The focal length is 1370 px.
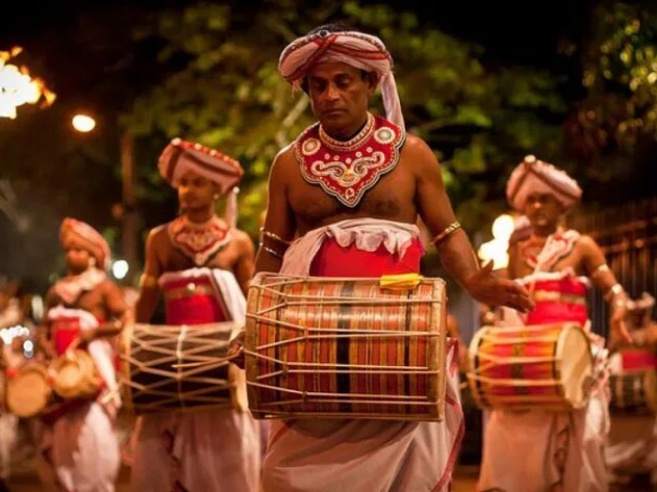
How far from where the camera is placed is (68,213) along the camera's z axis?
26.1 metres

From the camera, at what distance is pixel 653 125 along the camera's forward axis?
1657 centimetres

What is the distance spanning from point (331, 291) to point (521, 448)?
4254 millimetres

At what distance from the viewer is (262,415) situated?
5.26m

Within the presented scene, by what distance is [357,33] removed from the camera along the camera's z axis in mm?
5536

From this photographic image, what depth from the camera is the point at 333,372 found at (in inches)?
197

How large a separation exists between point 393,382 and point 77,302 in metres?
5.50

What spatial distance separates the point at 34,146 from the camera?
19349 mm

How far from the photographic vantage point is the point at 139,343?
7.79 meters

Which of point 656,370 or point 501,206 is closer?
point 656,370

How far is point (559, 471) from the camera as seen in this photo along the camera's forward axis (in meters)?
8.99

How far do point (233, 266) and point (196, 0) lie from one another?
917 cm

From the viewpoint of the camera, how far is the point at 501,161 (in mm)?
17280

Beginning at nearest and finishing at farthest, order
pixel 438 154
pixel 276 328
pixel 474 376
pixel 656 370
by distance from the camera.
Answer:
pixel 276 328 < pixel 474 376 < pixel 656 370 < pixel 438 154

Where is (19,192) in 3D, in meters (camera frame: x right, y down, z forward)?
(-7.20, -1.24, 31.99)

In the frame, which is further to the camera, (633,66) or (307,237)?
(633,66)

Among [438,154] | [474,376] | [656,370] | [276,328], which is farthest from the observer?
[438,154]

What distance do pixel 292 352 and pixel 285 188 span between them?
94 cm

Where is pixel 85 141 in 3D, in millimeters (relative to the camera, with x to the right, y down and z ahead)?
(-3609, -1549, 20430)

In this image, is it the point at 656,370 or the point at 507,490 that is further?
the point at 656,370

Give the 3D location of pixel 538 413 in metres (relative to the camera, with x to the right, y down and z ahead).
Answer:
(1.38, 1.10, 9.01)

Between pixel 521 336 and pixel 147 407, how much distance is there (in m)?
2.33

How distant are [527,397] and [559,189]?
4.99 ft
